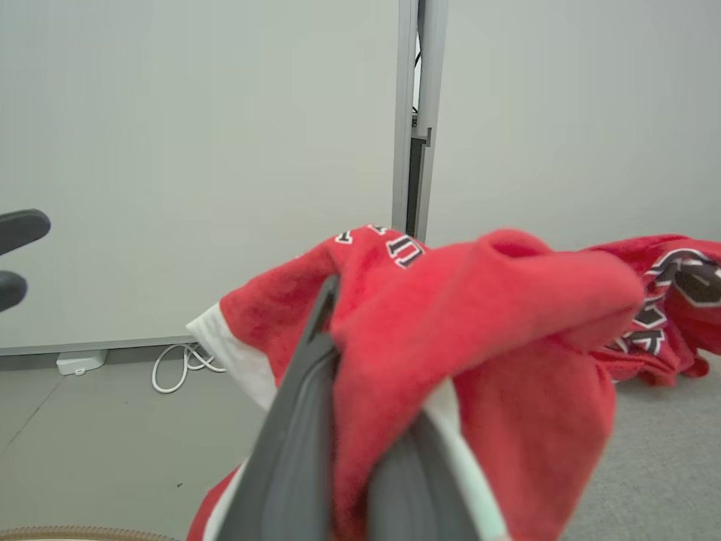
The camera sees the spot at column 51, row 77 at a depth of 554 millimeters.
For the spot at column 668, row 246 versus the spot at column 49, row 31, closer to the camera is the spot at column 668, row 246.
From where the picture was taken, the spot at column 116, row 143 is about 614 millimeters away.
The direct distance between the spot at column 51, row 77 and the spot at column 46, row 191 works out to 198 millimeters.
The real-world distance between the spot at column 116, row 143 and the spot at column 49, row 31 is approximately 182 millimeters.
